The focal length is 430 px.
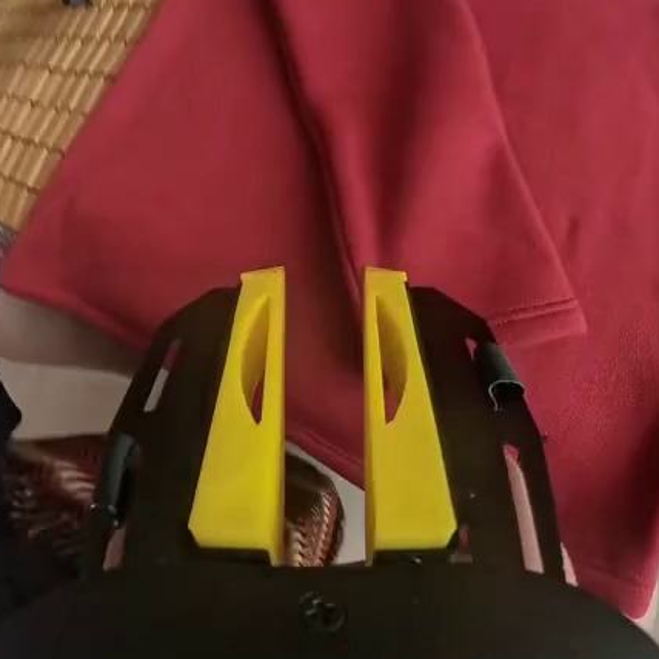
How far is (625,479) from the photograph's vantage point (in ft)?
0.626

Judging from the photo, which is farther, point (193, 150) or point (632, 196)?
point (193, 150)

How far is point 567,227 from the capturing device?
207 mm

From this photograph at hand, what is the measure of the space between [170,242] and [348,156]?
122 millimetres

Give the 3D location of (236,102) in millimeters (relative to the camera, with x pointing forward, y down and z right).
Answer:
(255, -149, -62)

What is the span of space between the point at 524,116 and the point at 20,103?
0.442 meters

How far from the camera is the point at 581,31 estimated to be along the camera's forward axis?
20.8 centimetres

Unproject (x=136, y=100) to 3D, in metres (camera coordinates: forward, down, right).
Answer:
(0.269, -0.165, -0.144)

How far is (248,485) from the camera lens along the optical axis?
68mm

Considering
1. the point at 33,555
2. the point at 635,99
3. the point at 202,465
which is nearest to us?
the point at 202,465

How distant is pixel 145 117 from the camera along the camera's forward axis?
10.51 inches

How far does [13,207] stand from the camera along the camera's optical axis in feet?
0.991

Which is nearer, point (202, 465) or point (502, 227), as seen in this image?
point (202, 465)

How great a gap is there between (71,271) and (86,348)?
35.3 centimetres

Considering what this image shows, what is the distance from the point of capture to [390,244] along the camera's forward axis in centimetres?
22.5

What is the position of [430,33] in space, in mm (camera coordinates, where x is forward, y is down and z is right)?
(229, -187, 66)

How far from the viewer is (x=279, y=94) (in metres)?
0.249

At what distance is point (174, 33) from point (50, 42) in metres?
0.187

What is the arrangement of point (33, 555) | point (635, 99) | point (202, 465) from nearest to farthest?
1. point (202, 465)
2. point (635, 99)
3. point (33, 555)

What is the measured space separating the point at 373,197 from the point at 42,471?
37.9 cm

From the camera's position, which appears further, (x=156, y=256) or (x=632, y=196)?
(x=156, y=256)

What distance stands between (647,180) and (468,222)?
11.2cm

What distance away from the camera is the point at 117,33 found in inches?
11.71
